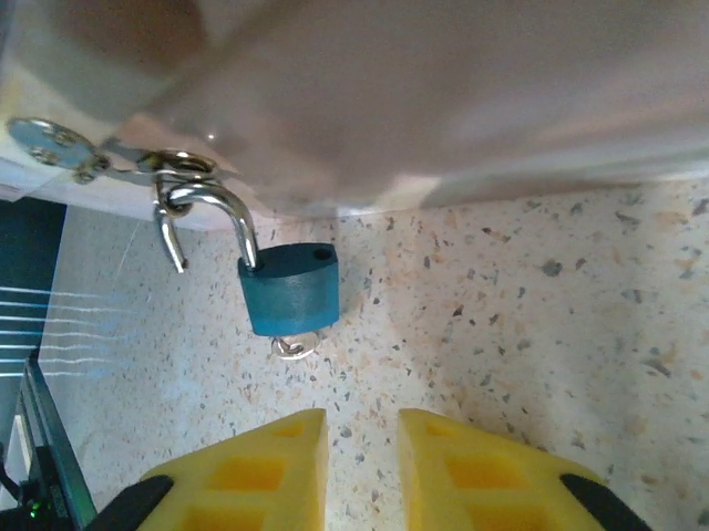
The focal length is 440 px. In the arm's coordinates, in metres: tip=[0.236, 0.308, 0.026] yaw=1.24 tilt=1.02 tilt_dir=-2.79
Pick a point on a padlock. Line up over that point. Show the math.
Padlock: pixel (288, 290)
Where the gripper would land: (412, 425)
Gap right in the picture ~ -0.015 m
Gap up in the picture ~ 0.033 m
Picture right, in the arm's axes = (cos(yaw), sin(yaw)) = (cos(1.24), sin(1.24)) = (0.325, 0.946)
Picture up, in the arm's axes = (-sin(yaw), cos(yaw)) = (-0.946, 0.325)
Move = gap right * picture right + gap up * picture up = -0.015 * (0.325, 0.946) + 0.033 * (-0.946, 0.325) = (-0.036, -0.003) m
Goal = tip + move = (0.236, 0.308) + (-0.036, -0.003) = (0.200, 0.305) m
Distance to move = sqrt((-0.036)**2 + (-0.003)**2) = 0.036 m
Already lined up (within 0.02 m)? 0.036 >= 0.02, so no
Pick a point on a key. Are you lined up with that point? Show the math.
Key: pixel (290, 349)
Where the gripper would land: (412, 425)
Gap right in the picture ~ -0.051 m
Gap up in the picture ~ 0.022 m
Picture right, in the arm's axes = (cos(yaw), sin(yaw)) = (cos(1.24), sin(1.24)) = (0.325, 0.946)
Picture up, in the arm's axes = (-sin(yaw), cos(yaw)) = (-0.946, 0.325)
Move = gap right * picture right + gap up * picture up = -0.051 * (0.325, 0.946) + 0.022 * (-0.946, 0.325) = (-0.037, -0.041) m
Goal = tip + move = (0.236, 0.308) + (-0.037, -0.041) = (0.199, 0.267) m
Distance to move = sqrt((-0.037)**2 + (-0.041)**2) = 0.055 m
Lined up (within 0.02 m)? 0.055 >= 0.02, so no
